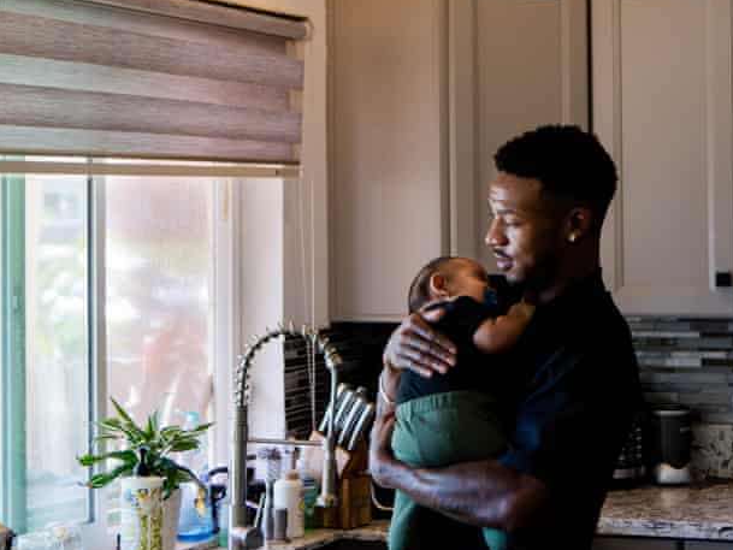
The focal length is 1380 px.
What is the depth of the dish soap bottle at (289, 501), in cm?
315.4
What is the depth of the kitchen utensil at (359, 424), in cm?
322.7
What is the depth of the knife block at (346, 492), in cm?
326.8
